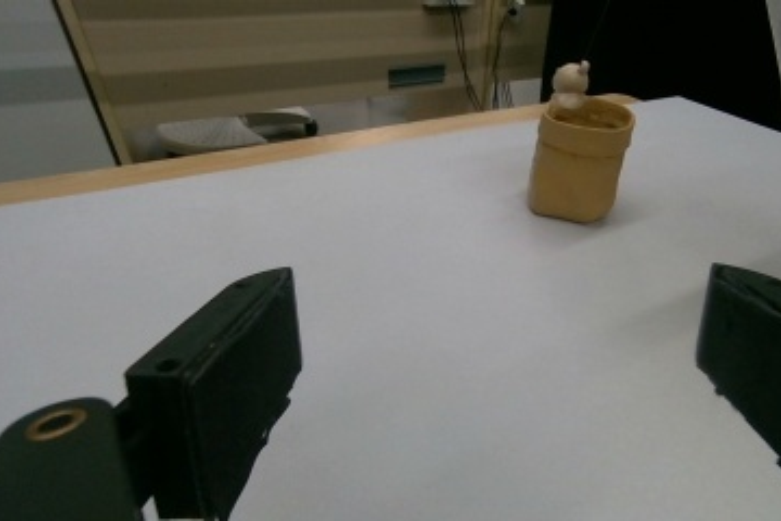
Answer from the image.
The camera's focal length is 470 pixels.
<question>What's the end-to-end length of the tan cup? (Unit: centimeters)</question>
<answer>Roughly 9.8 centimetres.</answer>
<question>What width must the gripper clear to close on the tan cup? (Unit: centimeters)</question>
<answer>That'd be about 6.1 centimetres.</answer>
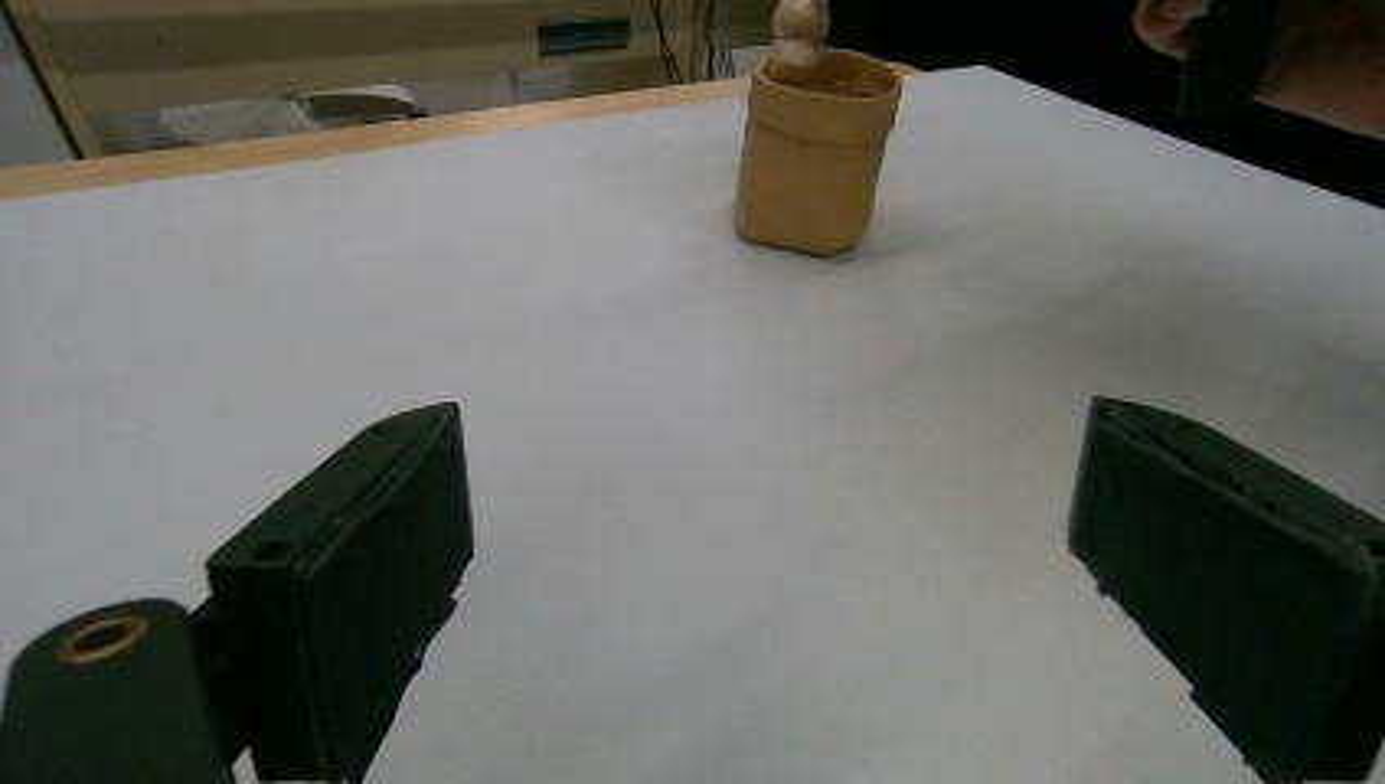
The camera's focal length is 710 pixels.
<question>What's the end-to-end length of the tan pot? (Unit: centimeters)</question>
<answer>Roughly 9.9 centimetres.</answer>
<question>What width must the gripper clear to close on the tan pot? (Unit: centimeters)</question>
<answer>That'd be about 6.0 centimetres.</answer>
